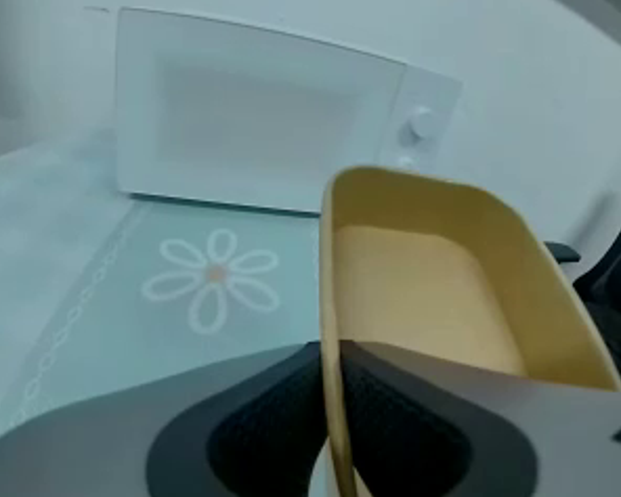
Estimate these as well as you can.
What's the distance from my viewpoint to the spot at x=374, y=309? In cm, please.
Roughly 15.3 cm from the viewpoint.
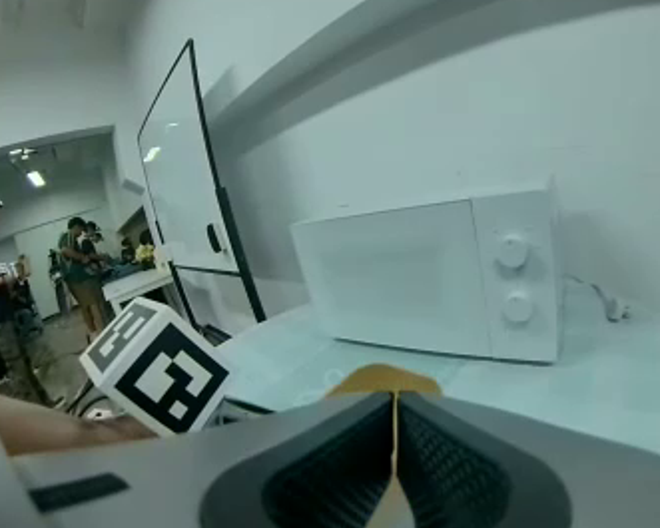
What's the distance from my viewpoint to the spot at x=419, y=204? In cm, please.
Roughly 38.1 cm from the viewpoint.
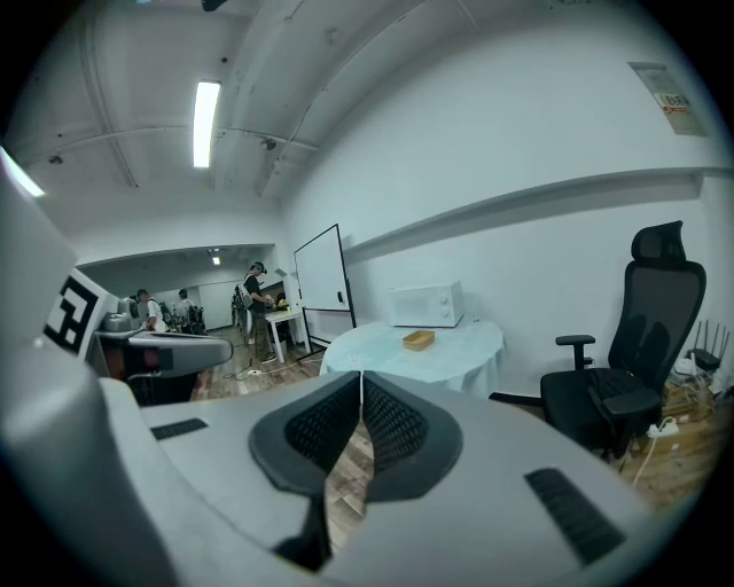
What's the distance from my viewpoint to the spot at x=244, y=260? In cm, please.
Roughly 499.5 cm from the viewpoint.
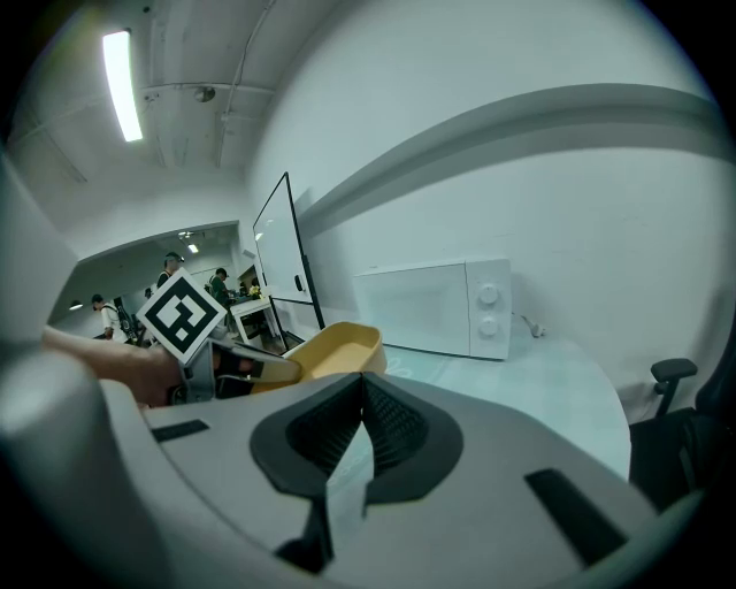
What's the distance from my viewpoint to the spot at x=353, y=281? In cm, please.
Roughly 56.5 cm from the viewpoint.
